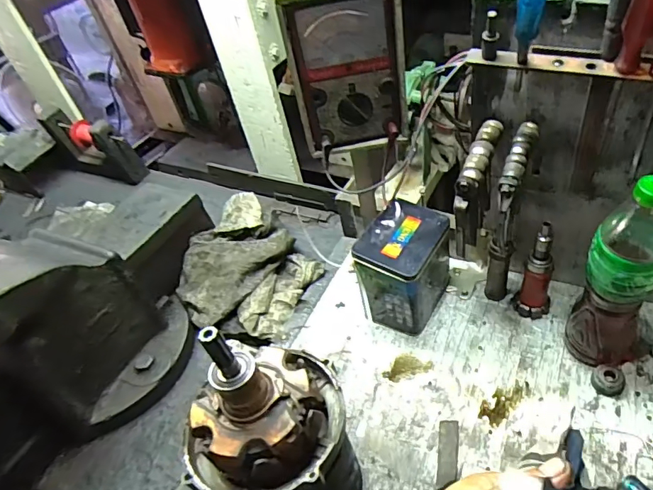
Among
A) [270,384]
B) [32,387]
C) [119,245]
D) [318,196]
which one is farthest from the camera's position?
[318,196]

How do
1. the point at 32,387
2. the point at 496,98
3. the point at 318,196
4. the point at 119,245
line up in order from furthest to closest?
the point at 318,196
the point at 119,245
the point at 32,387
the point at 496,98

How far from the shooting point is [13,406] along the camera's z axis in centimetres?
59.9

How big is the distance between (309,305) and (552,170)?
0.40 m

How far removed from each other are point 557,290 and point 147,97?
141.4 cm

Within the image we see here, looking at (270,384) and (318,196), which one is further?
(318,196)

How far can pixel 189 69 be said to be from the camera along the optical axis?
1.21 meters

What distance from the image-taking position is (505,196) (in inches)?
18.31

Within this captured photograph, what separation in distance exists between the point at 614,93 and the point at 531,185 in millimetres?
179

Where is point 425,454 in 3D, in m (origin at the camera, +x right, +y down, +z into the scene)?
(0.118, 0.246, 0.534)

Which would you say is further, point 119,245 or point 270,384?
point 119,245

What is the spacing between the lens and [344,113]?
1.825 feet

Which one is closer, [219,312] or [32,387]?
[32,387]

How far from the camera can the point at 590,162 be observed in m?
0.48

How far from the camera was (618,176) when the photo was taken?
0.51 metres

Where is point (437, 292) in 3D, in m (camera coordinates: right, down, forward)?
(0.169, 0.071, 0.690)

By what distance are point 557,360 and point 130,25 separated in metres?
1.21

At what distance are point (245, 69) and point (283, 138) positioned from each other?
0.15 meters

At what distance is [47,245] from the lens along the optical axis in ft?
2.19

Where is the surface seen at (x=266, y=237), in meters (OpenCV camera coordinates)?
(-0.095, -0.012, 0.849)

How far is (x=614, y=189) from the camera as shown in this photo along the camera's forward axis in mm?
518

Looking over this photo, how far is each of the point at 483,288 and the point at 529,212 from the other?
13.9 cm

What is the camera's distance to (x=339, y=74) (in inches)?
20.74
